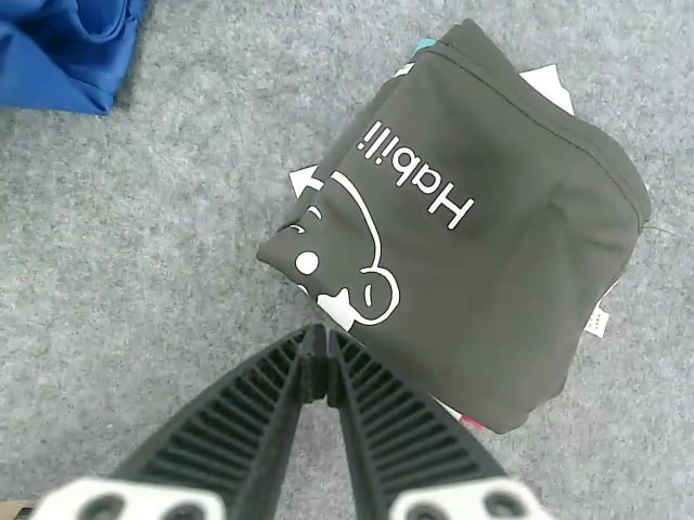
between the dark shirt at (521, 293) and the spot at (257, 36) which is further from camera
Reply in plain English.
Of the dark shirt at (521, 293) and the spot at (257, 36), the one with the larger depth is the spot at (257, 36).
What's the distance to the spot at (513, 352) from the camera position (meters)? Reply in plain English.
The camera is separated from the spot at (513, 352) by 0.239 m.
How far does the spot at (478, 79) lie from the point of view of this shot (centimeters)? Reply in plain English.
The camera sees the spot at (478, 79) at a depth of 25.0 cm.
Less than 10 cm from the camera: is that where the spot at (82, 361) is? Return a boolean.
False
